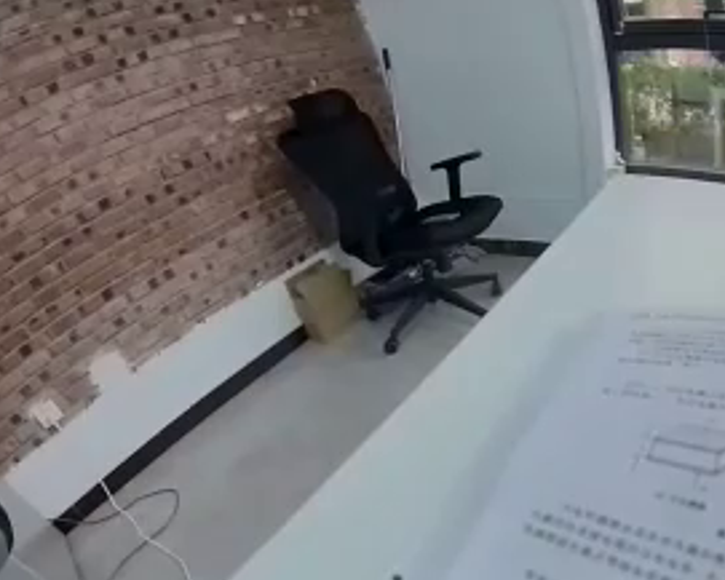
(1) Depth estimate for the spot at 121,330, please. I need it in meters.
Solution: Approx. 1.454 meters.
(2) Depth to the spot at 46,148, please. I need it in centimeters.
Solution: Approx. 125.6 centimeters.
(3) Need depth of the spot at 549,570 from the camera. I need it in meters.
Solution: Approx. 0.102 meters.
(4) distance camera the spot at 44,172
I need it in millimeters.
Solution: Approx. 1252 millimeters.
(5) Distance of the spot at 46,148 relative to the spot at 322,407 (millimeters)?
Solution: Approx. 1401 millimeters.
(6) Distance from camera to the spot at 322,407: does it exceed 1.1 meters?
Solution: Yes.
